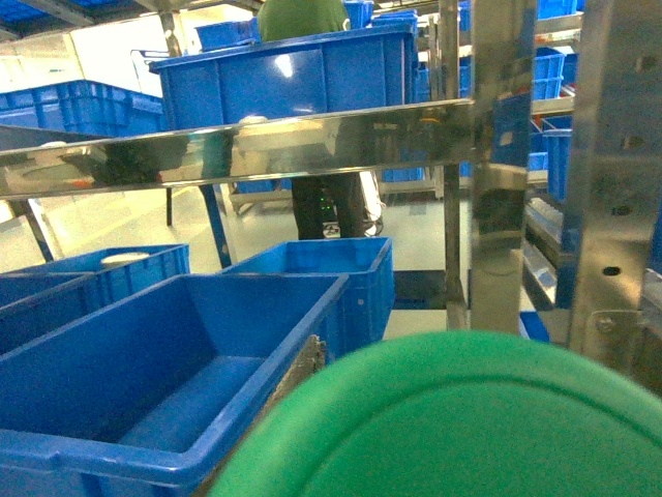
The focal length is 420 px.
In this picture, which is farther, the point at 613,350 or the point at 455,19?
the point at 455,19

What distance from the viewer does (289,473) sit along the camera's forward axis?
0.205ft

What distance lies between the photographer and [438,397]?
7.0 centimetres

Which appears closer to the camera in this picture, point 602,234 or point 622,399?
point 622,399

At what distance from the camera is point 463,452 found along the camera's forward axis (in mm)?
67

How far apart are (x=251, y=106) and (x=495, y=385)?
761 mm

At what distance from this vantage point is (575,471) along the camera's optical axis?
6.5 cm

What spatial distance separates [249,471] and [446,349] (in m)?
0.039

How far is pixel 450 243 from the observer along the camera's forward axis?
107.1cm

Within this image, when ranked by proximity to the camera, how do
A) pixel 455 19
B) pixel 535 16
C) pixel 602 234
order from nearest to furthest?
pixel 535 16
pixel 602 234
pixel 455 19

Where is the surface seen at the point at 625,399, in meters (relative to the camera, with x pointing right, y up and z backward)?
(0.047, -0.024, -0.068)

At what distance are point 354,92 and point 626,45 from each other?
0.469 m

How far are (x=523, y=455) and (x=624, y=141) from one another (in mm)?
314

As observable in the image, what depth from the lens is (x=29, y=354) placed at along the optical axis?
51.5 centimetres

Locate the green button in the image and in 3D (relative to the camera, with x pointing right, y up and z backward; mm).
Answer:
(460,425), at (20, -28, -68)

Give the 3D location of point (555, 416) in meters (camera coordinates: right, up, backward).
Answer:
(0.035, -0.026, -0.068)

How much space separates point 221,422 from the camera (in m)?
0.327

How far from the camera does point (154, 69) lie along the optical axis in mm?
741

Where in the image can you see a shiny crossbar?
(259, 150)
